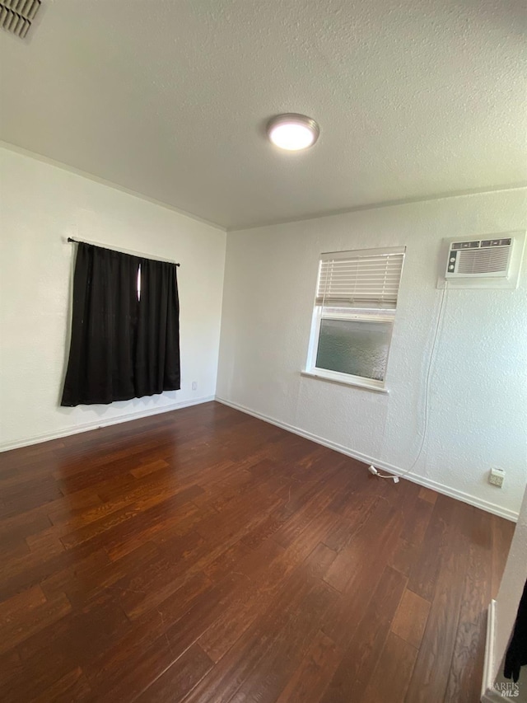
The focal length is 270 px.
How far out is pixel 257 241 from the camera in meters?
3.50

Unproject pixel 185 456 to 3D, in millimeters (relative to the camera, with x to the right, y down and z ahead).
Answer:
(-718, 972, 2484)

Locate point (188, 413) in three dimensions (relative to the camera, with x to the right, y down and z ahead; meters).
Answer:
(-0.98, 0.81, 3.53)

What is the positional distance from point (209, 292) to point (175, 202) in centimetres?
116

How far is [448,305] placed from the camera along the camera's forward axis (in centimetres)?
221

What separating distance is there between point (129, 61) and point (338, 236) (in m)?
2.10

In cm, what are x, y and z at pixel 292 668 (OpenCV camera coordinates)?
(11, 123, 105)

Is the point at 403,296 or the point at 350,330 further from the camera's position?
the point at 350,330

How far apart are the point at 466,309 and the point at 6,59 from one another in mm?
3173

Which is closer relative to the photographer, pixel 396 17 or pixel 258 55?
pixel 396 17

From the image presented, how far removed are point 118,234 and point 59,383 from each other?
1.59 metres

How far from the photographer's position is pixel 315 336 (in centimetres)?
308

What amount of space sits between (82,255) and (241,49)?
2124 mm

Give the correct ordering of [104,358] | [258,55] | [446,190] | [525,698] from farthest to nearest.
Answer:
[104,358]
[446,190]
[258,55]
[525,698]

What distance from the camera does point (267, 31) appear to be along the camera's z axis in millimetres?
1080

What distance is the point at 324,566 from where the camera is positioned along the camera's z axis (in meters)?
1.50

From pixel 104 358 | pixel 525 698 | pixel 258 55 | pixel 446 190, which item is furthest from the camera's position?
pixel 104 358

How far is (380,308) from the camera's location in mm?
2580

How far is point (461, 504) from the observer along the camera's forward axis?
2152mm

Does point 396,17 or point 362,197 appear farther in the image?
point 362,197

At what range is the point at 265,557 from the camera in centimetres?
153

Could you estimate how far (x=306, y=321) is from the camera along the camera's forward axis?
3.08 metres

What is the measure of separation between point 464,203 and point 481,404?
62.5 inches
